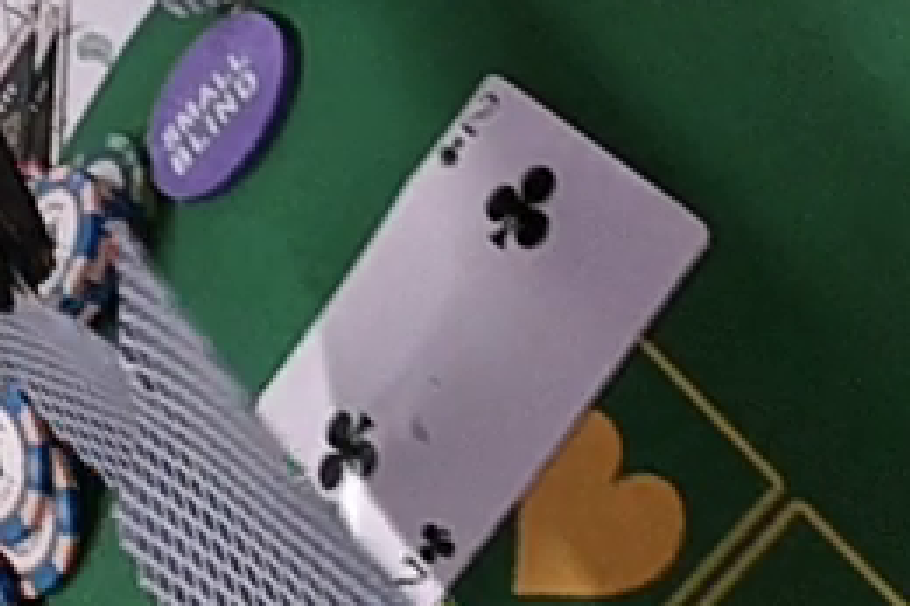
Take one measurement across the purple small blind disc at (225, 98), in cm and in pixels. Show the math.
True span: about 4.8 cm
Edge pixels: (161, 196), (278, 21)
Span in pixels = sqrt((278 - 161)^2 + (196 - 21)^2) = 211 px
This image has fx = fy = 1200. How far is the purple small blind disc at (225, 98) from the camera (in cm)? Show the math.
Depth = focal length * true span / span in pixels = 1200 * 4.8 / 211 = 27.3 cm
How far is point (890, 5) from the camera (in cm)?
17.6
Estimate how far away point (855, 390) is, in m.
0.159
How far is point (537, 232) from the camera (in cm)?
19.7
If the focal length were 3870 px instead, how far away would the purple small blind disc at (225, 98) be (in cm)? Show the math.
Depth = focal length * true span / span in pixels = 3870 * 4.8 / 211 = 88.0 cm
